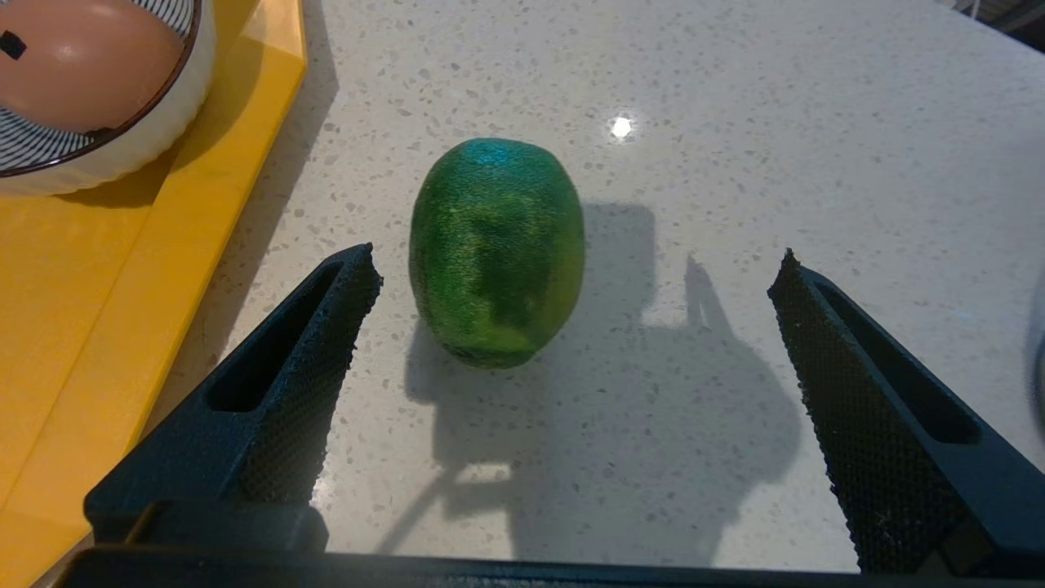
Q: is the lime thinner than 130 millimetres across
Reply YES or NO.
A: YES
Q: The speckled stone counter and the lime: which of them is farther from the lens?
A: speckled stone counter
